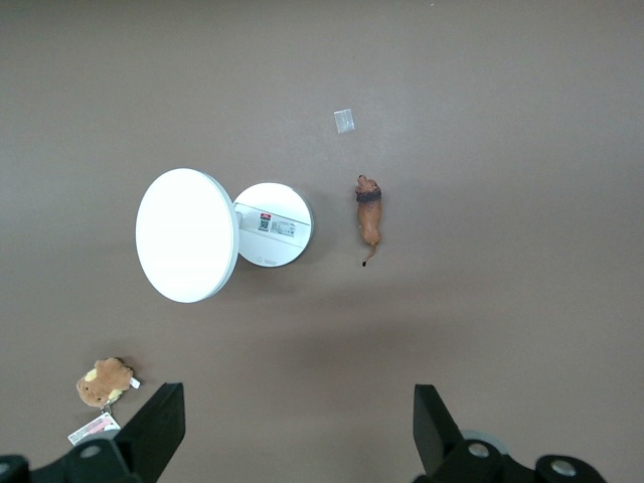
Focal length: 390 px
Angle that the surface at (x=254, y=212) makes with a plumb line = 78 degrees
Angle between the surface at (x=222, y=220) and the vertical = 69 degrees
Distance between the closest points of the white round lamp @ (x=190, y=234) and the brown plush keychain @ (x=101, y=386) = 25.5 cm
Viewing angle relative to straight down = 7 degrees
